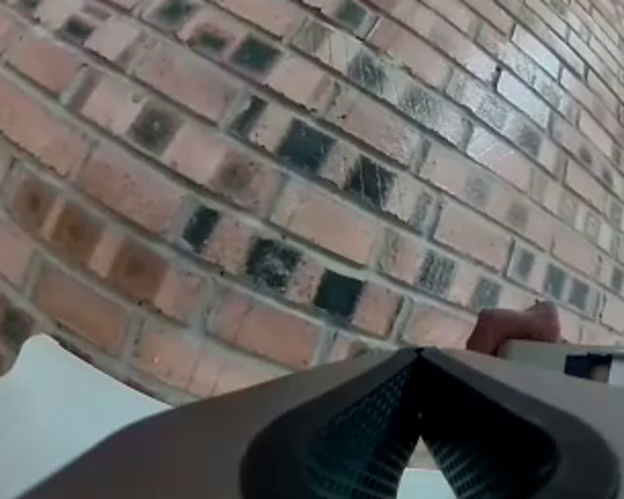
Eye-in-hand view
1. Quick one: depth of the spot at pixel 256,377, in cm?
It's roughly 31.4 cm from the lens.
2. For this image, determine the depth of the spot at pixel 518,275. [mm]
354 mm from the camera.
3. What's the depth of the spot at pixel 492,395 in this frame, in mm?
The camera is 69 mm from the spot at pixel 492,395.
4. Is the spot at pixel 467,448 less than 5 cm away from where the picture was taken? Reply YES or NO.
NO
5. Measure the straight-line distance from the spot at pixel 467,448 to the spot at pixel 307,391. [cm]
It's about 5.3 cm.
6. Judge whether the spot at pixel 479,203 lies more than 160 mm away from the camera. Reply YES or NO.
YES
